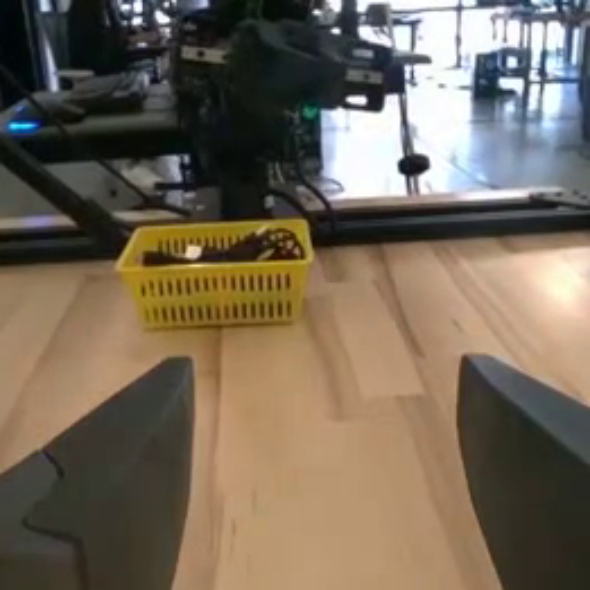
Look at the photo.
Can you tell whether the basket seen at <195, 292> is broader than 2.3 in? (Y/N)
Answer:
Y
